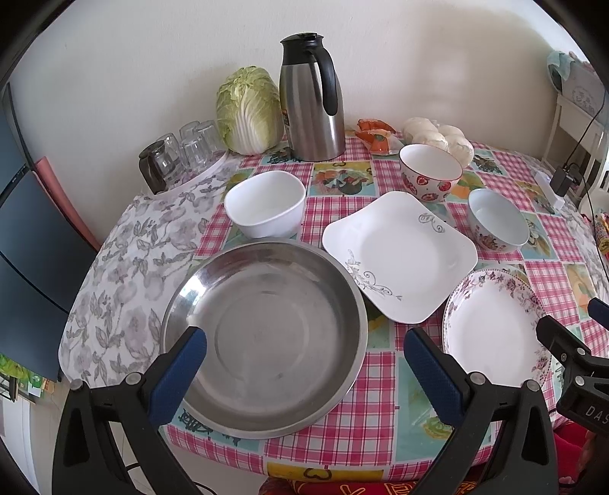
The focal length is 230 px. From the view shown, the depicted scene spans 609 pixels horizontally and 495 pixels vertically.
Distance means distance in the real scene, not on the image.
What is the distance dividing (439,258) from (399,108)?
477 mm

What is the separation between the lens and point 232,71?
0.45m

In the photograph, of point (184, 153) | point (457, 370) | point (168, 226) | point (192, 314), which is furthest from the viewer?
point (184, 153)

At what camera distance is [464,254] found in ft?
0.83

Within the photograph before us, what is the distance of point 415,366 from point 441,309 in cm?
19.1

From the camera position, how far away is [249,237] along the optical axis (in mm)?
310

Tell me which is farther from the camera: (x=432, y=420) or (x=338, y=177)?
(x=338, y=177)

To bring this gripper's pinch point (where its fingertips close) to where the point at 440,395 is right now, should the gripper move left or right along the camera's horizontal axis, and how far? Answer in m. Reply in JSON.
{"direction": "right", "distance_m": 0.051}

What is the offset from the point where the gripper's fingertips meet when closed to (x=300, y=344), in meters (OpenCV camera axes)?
(-0.003, 0.057, 0.116)

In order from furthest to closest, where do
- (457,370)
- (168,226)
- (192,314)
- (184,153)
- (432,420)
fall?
1. (184,153)
2. (168,226)
3. (192,314)
4. (432,420)
5. (457,370)

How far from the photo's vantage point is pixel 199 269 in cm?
28.7

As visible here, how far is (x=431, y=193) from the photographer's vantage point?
0.32 metres

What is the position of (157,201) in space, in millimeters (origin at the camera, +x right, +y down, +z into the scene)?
(-363, -149, 483)

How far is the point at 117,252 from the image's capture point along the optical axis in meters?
0.40

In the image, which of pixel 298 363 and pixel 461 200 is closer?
pixel 298 363

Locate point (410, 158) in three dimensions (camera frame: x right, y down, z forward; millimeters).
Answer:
(193, -186, 362)

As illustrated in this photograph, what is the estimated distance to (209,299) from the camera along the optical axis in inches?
11.53

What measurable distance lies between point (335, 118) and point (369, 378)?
44.8 cm

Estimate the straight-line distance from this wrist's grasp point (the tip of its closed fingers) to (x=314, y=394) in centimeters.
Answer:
12.4

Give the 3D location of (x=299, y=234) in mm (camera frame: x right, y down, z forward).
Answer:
(-6, -40, 345)

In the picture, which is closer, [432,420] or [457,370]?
[457,370]

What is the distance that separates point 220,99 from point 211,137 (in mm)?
134

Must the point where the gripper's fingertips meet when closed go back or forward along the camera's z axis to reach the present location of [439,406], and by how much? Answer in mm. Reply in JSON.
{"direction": "back", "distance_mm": 65}

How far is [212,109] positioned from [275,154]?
0.28m

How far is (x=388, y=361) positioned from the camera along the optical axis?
0.22m

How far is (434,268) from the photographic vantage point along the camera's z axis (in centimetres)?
27.0

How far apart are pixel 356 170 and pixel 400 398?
0.39m
